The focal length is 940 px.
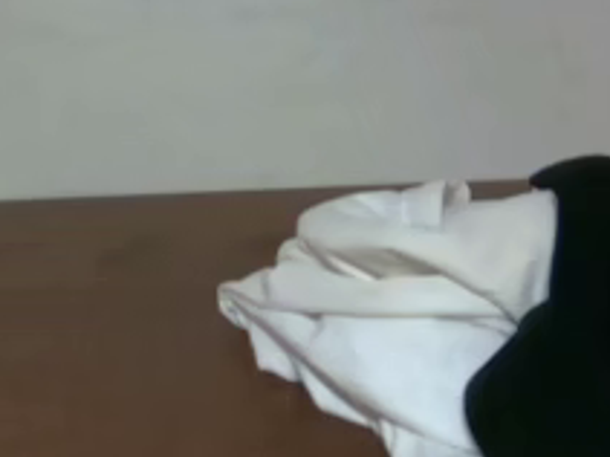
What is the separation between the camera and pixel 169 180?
617 mm

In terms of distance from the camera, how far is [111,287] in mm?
504

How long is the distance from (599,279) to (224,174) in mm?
287

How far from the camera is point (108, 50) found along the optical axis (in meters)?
0.574

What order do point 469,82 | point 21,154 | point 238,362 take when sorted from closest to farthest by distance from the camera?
point 238,362
point 21,154
point 469,82

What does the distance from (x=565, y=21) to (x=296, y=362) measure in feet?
1.034

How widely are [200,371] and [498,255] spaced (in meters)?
0.141

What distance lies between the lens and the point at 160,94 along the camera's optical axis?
23.28 inches

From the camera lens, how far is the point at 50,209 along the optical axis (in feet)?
1.942

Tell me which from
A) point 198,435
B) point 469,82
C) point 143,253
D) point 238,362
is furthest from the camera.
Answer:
point 469,82

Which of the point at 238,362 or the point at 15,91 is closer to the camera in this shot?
the point at 238,362

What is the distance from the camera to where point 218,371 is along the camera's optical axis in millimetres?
437

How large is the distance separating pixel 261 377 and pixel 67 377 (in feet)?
0.297

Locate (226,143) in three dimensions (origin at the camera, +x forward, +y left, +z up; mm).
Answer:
(614, 52, 54)

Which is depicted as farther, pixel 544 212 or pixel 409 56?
pixel 409 56

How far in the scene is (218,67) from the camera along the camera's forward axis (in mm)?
592

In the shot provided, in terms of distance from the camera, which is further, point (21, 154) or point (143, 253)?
point (21, 154)

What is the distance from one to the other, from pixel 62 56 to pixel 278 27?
0.133m

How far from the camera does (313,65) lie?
0.603 m

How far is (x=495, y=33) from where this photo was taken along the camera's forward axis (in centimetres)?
61.8

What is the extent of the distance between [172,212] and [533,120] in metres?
0.239

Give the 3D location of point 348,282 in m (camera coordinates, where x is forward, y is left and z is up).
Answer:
(0.407, -0.017, -0.023)

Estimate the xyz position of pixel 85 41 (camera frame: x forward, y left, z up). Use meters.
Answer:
(0.569, 0.134, 0.114)
